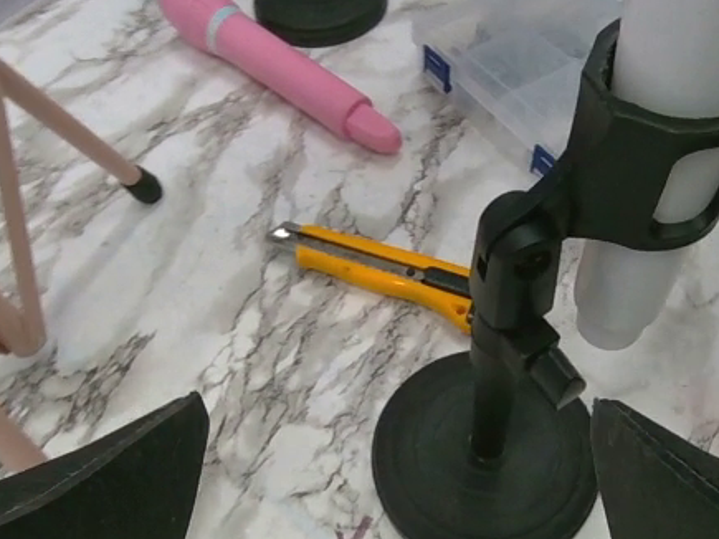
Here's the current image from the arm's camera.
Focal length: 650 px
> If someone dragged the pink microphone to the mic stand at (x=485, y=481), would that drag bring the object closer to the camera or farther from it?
closer
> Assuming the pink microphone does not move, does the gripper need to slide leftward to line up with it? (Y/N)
Y
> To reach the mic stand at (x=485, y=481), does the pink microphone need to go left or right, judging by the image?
right
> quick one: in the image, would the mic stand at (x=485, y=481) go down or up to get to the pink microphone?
up
